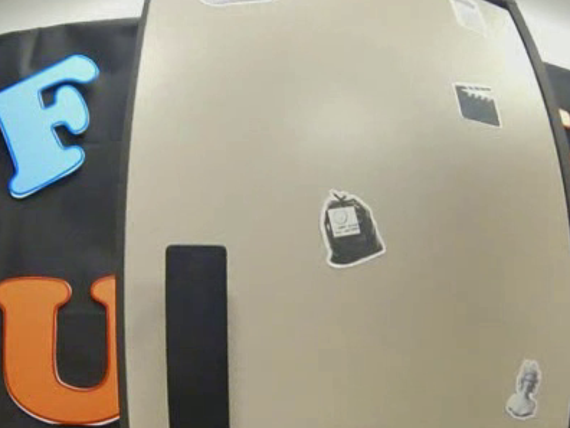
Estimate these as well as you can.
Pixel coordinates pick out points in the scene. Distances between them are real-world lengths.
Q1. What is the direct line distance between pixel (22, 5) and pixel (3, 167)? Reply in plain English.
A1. The distance is about 57.1 cm.

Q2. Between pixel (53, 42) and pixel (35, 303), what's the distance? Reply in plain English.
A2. They're about 67.7 cm apart.

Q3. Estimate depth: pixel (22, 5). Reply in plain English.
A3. Somewhere near 96.1 cm.

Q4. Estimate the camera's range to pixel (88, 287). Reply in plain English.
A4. 74.2 cm or so.

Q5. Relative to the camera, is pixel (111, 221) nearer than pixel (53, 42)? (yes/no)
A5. yes

